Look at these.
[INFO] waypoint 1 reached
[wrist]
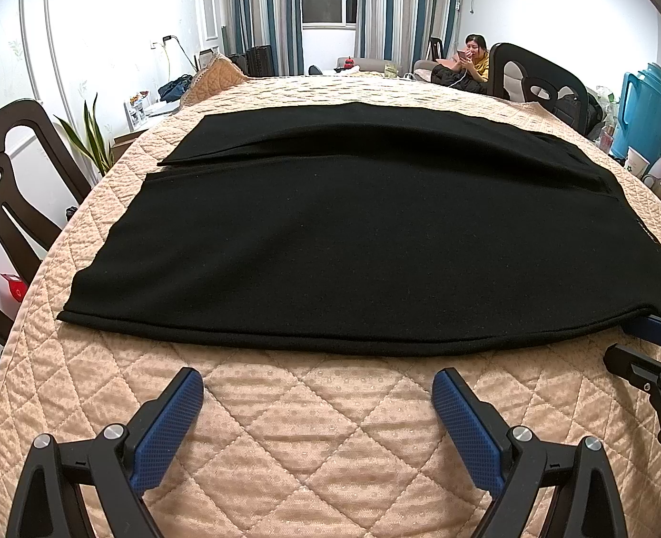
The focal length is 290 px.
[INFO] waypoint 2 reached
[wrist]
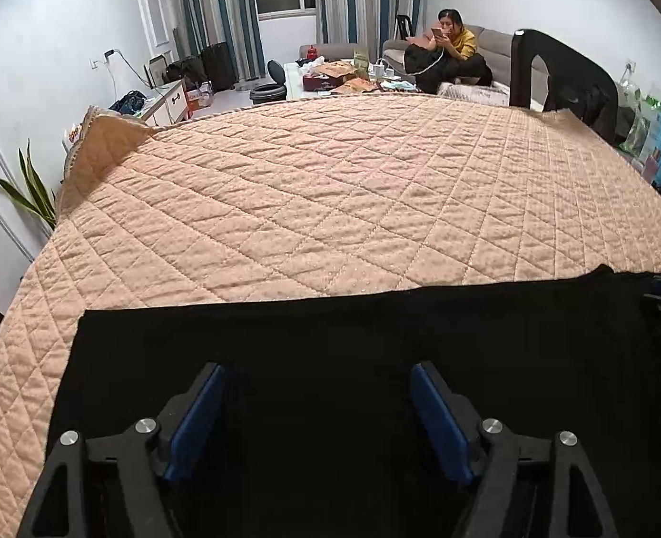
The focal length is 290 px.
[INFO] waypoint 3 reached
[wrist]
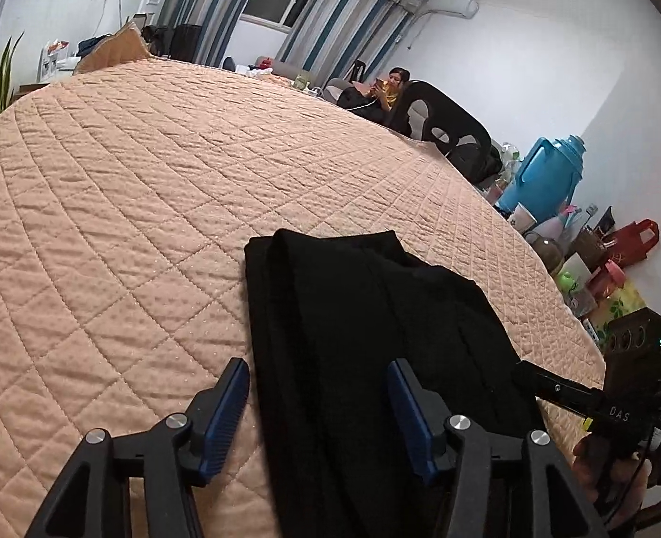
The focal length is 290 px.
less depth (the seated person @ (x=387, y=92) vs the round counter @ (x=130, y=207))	round counter
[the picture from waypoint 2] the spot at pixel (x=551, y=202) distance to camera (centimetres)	20.3
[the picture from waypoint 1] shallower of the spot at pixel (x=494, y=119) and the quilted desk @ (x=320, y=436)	quilted desk @ (x=320, y=436)
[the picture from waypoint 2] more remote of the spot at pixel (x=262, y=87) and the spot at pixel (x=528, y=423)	spot at pixel (x=262, y=87)
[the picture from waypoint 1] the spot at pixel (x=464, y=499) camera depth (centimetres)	7.7
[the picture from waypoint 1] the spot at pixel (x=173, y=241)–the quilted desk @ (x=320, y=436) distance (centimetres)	14.2
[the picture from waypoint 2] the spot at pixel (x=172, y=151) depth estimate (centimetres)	27.0
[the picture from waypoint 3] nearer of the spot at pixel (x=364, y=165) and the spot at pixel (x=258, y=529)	spot at pixel (x=258, y=529)
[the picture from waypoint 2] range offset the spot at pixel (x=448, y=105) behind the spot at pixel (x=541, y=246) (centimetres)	17.0
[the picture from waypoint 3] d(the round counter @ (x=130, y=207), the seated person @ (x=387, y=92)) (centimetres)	268.0
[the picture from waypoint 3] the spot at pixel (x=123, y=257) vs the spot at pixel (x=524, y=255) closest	spot at pixel (x=123, y=257)
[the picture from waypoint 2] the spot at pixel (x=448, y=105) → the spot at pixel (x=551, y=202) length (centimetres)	21.6
